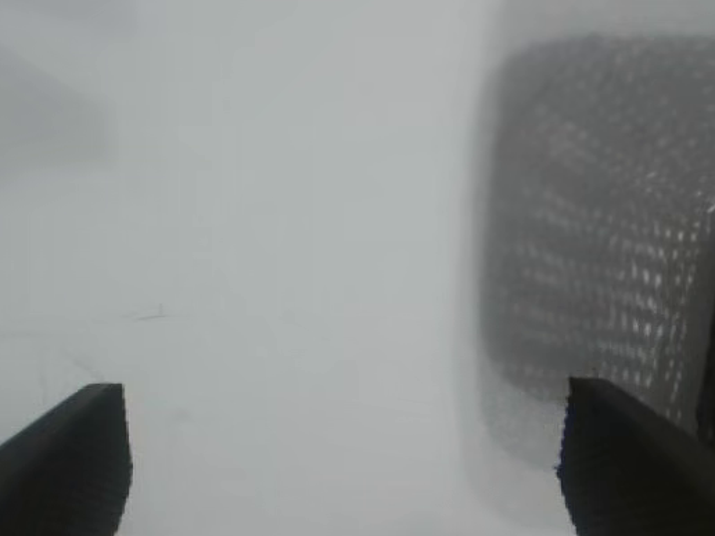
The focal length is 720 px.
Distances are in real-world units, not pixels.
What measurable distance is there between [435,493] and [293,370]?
0.09 metres

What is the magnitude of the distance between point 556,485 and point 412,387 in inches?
3.19

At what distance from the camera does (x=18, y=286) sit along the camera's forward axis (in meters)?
0.28

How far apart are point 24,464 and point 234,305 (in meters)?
0.20

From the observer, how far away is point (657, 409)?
1.037 feet

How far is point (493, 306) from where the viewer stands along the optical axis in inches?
11.76

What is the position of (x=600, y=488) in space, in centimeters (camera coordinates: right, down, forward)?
(3.8, 3.4, 11.2)

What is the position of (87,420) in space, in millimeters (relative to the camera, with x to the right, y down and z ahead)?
(-38, 22, 102)

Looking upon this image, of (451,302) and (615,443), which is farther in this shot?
(451,302)

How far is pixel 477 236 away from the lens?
0.957 ft

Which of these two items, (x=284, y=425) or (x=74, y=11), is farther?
(x=284, y=425)

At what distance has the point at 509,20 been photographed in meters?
0.28

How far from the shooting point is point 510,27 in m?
0.28

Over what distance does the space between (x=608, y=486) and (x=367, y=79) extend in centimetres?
19.8

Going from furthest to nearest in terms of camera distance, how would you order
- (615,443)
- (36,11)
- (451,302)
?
1. (451,302)
2. (36,11)
3. (615,443)

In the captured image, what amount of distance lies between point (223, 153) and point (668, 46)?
0.18 metres

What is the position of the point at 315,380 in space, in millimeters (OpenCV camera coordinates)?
(-18, 47, 297)

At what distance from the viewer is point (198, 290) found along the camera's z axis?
28.4 centimetres

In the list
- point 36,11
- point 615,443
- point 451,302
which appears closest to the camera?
point 615,443

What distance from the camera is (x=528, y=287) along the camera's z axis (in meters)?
0.30

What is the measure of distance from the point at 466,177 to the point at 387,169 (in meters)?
0.03

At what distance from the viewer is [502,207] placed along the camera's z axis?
0.952 feet
